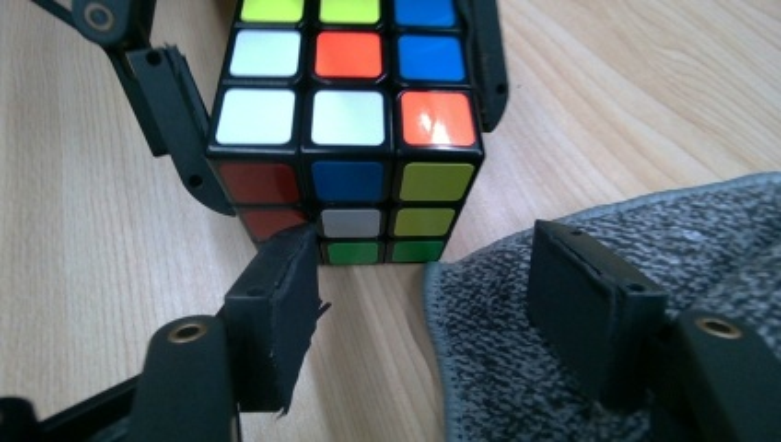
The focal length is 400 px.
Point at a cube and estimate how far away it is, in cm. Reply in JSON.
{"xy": [345, 139], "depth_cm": 7.4}
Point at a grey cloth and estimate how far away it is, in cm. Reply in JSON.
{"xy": [702, 256], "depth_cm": 9.4}
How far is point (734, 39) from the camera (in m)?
0.193
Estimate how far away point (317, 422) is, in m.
0.106
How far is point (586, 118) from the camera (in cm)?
16.3
